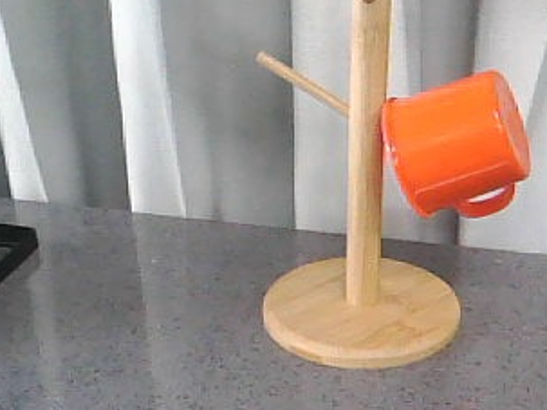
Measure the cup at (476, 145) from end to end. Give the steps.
Actual size ≈ 8.2 cm
Endpoints: (394, 170), (525, 131)
Size in the image = sqrt((525 - 394)^2 + (170 - 131)^2) = 137 px
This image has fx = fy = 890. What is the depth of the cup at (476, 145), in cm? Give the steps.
Distance = focal length * actual size / size in the image = 890 * 8.2 / 137 = 53.3 cm
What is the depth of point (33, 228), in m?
0.657
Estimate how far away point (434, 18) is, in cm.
64.1
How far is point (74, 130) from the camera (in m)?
0.727
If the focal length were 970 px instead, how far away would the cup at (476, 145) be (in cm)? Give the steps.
Distance = focal length * actual size / size in the image = 970 * 8.2 / 137 = 58.1 cm
